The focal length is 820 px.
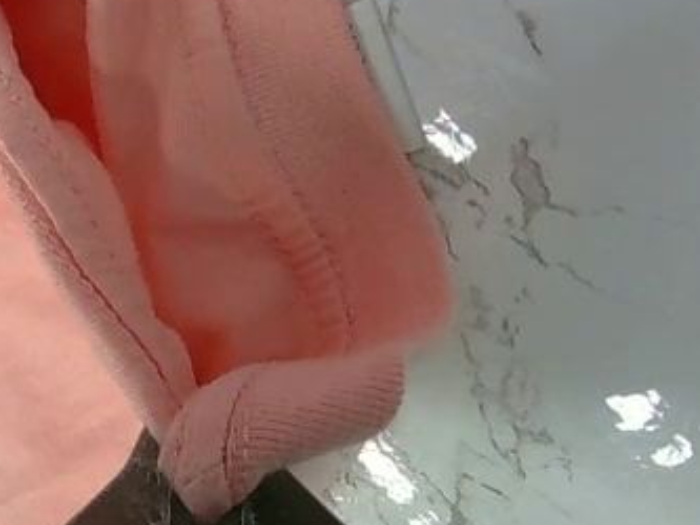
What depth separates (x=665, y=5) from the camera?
4.41 inches

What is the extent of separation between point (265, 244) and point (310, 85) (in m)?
0.028

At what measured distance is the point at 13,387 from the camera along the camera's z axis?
195mm

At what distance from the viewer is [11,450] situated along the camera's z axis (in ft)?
0.664

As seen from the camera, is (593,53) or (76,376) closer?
(593,53)

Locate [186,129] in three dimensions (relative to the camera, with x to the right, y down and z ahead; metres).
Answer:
(-0.029, -0.023, 0.142)

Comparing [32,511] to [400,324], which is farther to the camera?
[32,511]

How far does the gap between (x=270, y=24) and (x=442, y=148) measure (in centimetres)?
3.4

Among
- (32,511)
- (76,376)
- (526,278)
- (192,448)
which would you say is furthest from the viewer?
(32,511)

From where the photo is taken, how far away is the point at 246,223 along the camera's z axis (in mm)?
144

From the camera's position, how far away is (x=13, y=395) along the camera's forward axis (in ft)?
0.641

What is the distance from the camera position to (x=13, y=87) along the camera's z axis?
14.2 cm

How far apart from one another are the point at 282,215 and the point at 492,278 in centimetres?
3.6

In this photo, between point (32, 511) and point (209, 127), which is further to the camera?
point (32, 511)

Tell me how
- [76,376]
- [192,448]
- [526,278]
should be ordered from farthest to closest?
[76,376] > [526,278] > [192,448]

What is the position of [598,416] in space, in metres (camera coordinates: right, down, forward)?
(0.039, 0.025, 0.139)

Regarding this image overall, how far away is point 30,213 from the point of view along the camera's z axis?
0.140m

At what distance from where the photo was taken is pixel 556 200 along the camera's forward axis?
0.128m

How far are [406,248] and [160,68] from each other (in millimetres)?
52

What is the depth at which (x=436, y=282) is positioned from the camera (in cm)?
14.0

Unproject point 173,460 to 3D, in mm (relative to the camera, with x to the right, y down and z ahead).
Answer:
(-23, 26, 106)

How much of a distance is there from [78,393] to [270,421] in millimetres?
89
